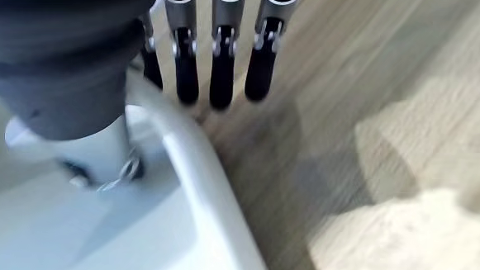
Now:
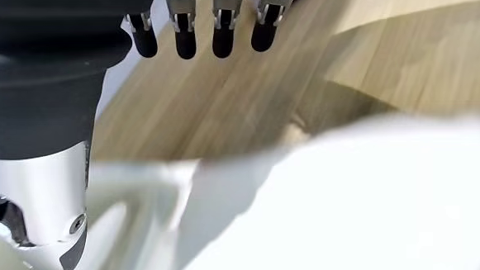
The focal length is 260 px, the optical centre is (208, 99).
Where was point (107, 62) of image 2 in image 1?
on the gripper
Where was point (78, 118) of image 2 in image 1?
on the gripper
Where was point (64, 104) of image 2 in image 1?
on the gripper
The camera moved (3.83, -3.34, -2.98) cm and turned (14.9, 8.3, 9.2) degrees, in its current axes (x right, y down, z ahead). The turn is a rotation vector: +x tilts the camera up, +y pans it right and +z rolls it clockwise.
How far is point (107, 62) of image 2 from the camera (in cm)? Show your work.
Same point in image 1: it moves with the camera, so can't triangulate
Estimated depth: about 6.4 cm
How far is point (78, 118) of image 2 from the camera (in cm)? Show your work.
Same point in image 1: it moves with the camera, so can't triangulate
Estimated depth: about 6.9 cm
